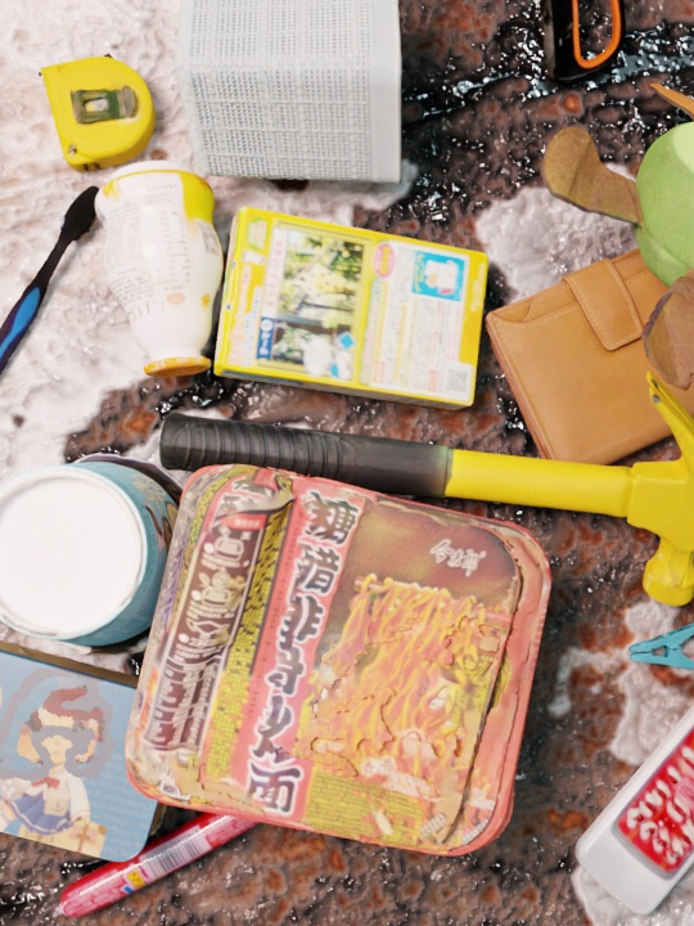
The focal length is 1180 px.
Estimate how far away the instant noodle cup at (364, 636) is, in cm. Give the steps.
Edge pixels: (153, 623), (530, 695)
Actual span ≈ 19.0 cm
Apparent span = √((530 − 153)² + (695 − 623)²) = 384 px
Depth = focal length × actual span / apparent span = 1180 × 19.0 / 384 = 58.4 cm
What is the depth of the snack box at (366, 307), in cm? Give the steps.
Edge pixels: (221, 292), (482, 328)
Actual span ≈ 14.2 cm
Apparent span = √((482 − 221)² + (328 − 292)²) = 263 px
Depth = focal length × actual span / apparent span = 1180 × 14.2 / 263 = 63.7 cm
